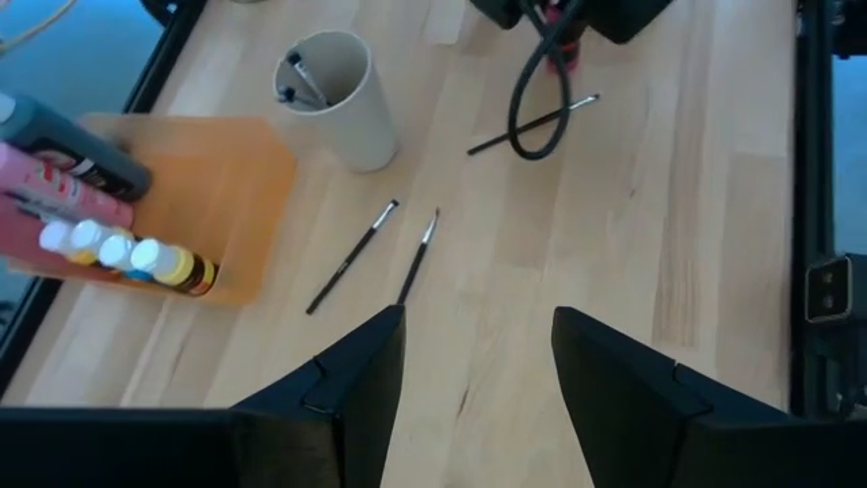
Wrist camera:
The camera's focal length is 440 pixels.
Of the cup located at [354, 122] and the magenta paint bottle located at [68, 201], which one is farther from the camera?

The magenta paint bottle.

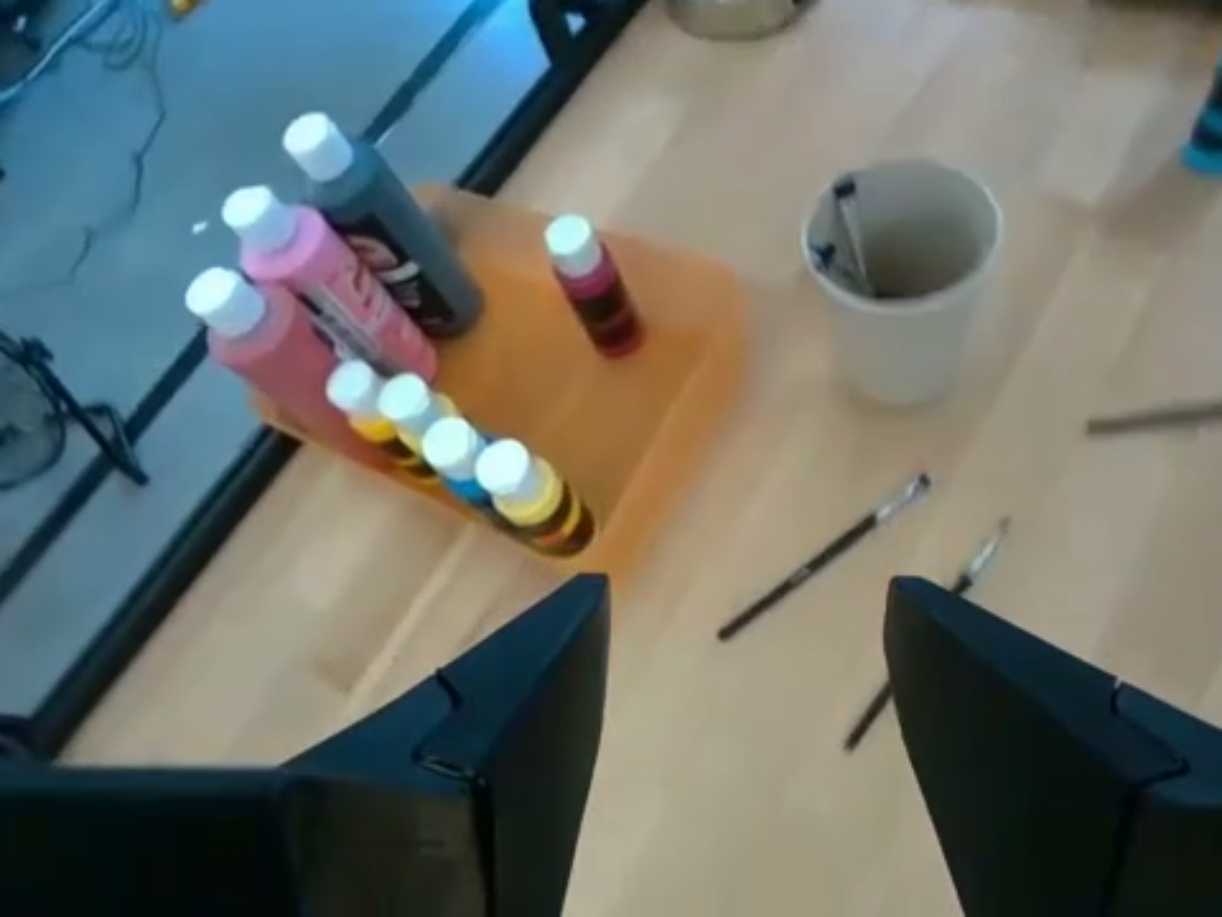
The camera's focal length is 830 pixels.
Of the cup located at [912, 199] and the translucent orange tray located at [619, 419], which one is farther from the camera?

The translucent orange tray.

